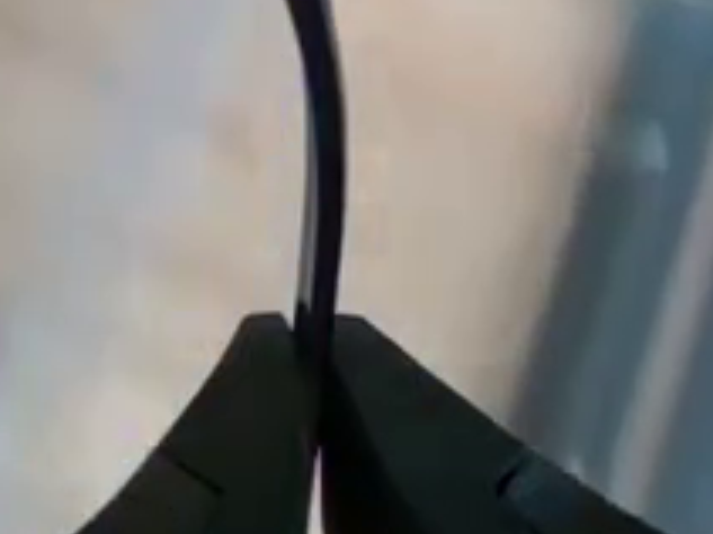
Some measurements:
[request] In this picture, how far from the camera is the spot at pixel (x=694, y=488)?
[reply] I'd say 30.9 cm.
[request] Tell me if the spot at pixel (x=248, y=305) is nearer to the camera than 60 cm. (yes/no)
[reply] Yes.
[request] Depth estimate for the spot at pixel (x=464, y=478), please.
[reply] Around 7.4 cm.
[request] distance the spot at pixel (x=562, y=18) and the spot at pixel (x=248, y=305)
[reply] The distance is about 10.8 cm.
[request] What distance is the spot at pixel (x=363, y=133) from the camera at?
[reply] 24.8 cm or so.
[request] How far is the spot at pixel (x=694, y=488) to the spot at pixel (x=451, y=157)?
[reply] About 11.7 cm, straight-line.
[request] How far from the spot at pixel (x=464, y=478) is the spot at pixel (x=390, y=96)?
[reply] 18.4 cm or so.
